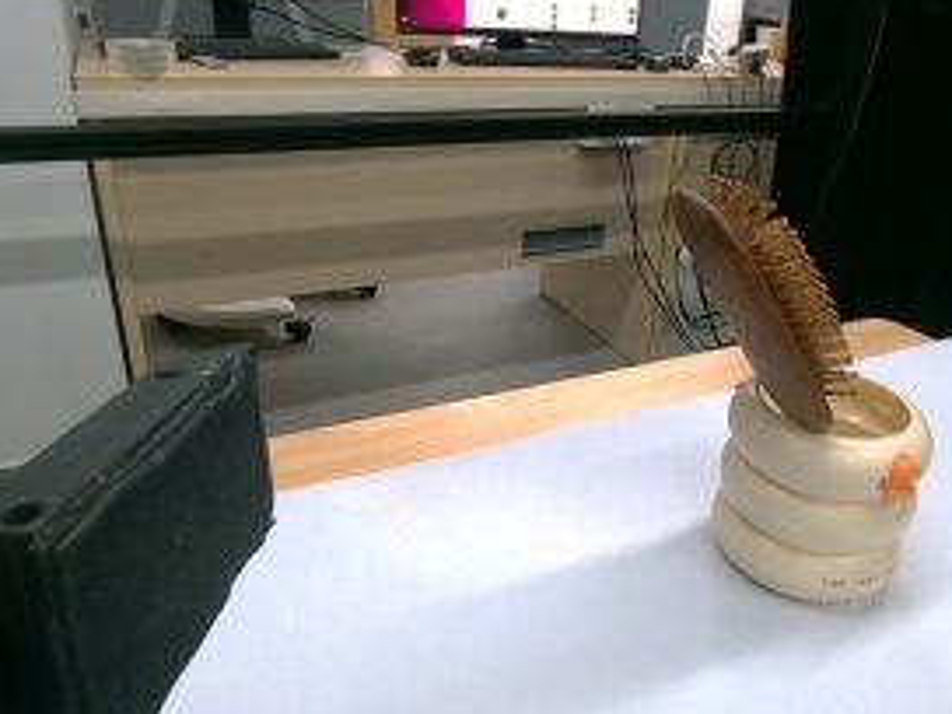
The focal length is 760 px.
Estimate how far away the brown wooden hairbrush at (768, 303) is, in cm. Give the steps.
Actual size ≈ 4.2 cm
Endpoints: (731, 323), (818, 277)
Apparent size = sqrt((818 - 731)^2 + (323 - 277)^2) = 98 px
Distance = focal length * actual size / apparent size = 760 * 4.2 / 98 = 32.6 cm
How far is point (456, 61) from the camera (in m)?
1.65
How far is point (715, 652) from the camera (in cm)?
36.5
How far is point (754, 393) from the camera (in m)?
0.40
